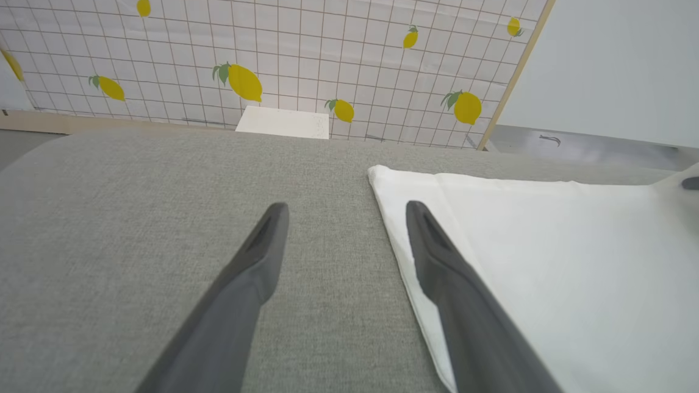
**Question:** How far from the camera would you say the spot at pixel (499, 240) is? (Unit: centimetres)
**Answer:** 21.7 cm

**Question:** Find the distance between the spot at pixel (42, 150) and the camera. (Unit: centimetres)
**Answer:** 24.7 cm

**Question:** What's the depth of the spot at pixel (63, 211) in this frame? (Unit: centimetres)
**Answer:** 19.2 cm

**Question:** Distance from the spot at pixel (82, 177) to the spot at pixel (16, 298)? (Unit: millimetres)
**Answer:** 107 mm

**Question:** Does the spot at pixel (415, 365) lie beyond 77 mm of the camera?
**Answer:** Yes

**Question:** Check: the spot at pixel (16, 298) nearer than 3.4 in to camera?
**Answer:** No

